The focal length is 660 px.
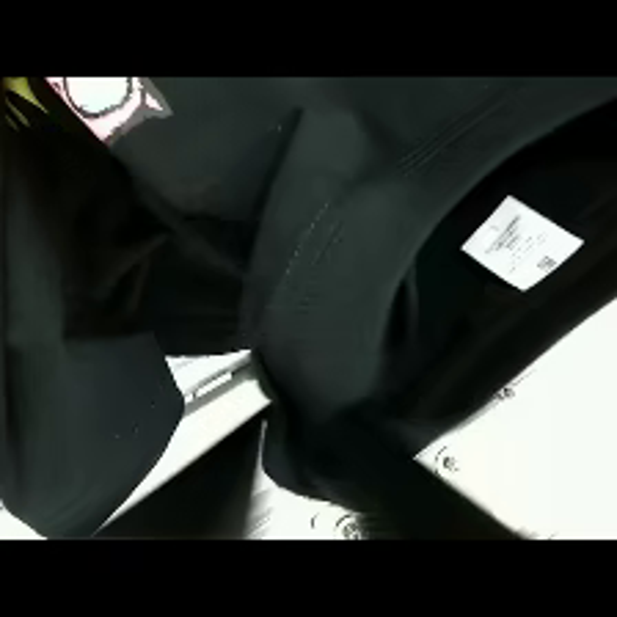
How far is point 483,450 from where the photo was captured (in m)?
0.40

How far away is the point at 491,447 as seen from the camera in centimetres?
39.9

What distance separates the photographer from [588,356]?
0.41 metres

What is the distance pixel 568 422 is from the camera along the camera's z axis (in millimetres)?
416

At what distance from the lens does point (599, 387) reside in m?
0.42

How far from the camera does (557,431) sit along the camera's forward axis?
41.4 cm
